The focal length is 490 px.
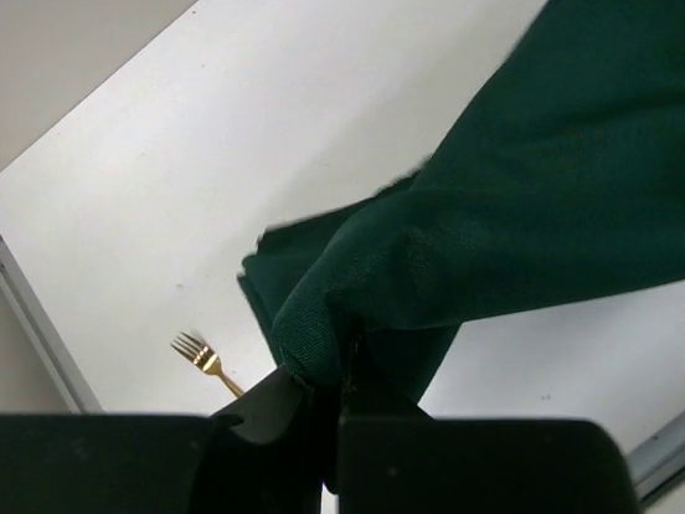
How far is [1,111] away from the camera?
1.864 feet

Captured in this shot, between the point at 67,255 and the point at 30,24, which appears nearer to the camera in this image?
the point at 30,24

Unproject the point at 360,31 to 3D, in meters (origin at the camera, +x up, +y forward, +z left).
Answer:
(0.258, 0.563, -0.021)

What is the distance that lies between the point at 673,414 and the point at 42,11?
73.2cm

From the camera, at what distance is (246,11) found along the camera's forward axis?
0.598 meters

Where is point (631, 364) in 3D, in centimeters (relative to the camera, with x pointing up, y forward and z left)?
(-10.2, 44.8, -27.4)

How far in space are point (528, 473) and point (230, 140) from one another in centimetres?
57.9

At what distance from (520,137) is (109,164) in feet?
1.656

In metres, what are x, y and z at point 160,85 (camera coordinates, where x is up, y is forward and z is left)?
(0.209, 0.604, 0.221)

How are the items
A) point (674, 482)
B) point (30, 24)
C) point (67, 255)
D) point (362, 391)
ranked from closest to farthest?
1. point (362, 391)
2. point (674, 482)
3. point (30, 24)
4. point (67, 255)

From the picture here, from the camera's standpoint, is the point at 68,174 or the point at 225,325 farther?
the point at 68,174

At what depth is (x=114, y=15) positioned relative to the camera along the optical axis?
0.562 metres

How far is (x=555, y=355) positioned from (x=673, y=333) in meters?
0.110

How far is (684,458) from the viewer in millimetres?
423

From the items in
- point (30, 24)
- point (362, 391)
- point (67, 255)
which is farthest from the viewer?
point (67, 255)

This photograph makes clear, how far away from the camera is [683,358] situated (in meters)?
0.440

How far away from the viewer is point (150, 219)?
1.889ft

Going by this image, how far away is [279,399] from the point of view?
3.37 inches

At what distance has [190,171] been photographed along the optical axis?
1.889 feet

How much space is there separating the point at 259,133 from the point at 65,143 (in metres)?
0.256

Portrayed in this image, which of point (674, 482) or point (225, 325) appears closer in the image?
point (674, 482)

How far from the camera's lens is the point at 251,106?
0.575 metres

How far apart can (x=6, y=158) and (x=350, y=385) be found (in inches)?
27.45
